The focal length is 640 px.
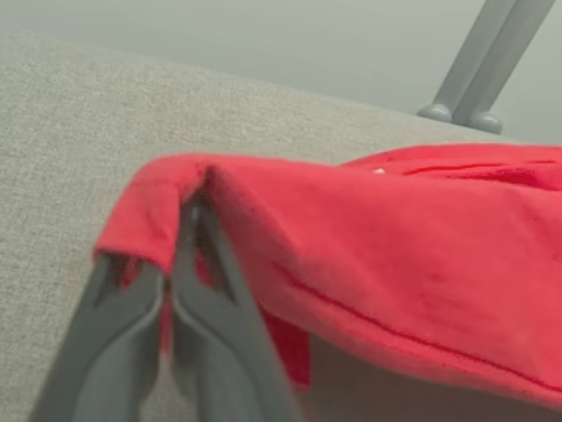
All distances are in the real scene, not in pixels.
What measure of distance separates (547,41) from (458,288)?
0.689 m

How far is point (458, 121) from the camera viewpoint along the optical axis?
2.646 ft

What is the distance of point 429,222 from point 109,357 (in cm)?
8.9

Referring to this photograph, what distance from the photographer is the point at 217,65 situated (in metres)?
0.729

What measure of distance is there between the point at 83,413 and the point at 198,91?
0.337 m

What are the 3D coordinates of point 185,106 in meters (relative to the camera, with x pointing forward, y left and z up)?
(0.363, 0.055, 0.061)

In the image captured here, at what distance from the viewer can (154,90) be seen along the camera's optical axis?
0.368 meters

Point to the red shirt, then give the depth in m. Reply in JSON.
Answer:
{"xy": [549, 287], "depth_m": 0.186}

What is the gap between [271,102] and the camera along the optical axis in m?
0.403

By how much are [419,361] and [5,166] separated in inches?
8.21

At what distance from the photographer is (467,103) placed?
0.796 meters

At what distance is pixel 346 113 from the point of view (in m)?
0.419

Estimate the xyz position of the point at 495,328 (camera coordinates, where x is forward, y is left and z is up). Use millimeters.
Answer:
(149, -45, -25)

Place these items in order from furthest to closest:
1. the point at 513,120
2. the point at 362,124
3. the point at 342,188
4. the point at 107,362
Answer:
1. the point at 513,120
2. the point at 362,124
3. the point at 342,188
4. the point at 107,362

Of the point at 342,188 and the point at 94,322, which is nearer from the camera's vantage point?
the point at 94,322

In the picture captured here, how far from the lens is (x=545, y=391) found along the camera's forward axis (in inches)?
6.42

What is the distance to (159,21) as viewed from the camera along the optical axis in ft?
2.255

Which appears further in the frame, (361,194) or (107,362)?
(361,194)
